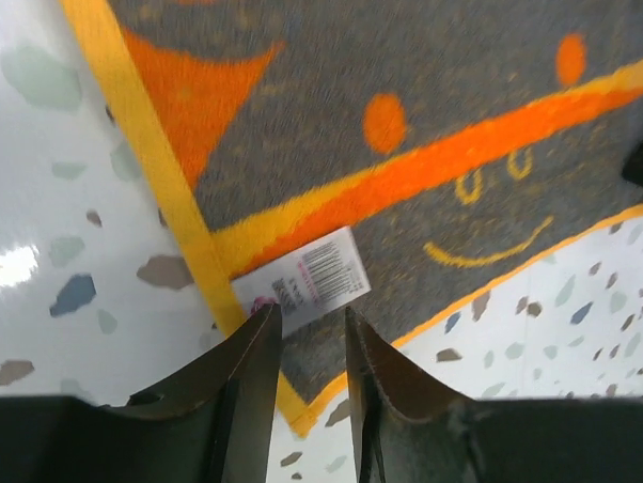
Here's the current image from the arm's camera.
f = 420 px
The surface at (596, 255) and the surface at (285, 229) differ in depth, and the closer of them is the surface at (285, 229).
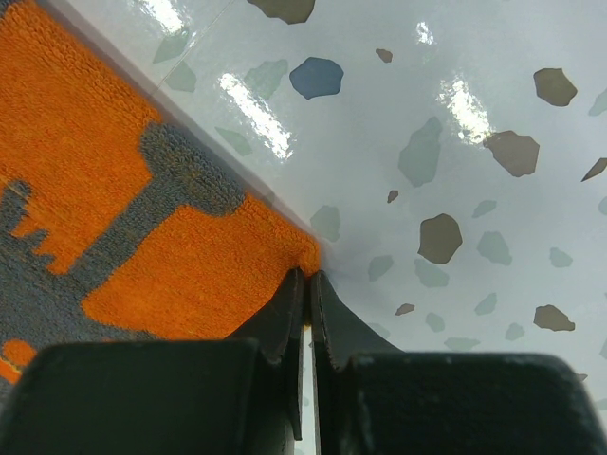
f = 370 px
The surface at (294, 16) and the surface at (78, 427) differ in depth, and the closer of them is the surface at (78, 427).
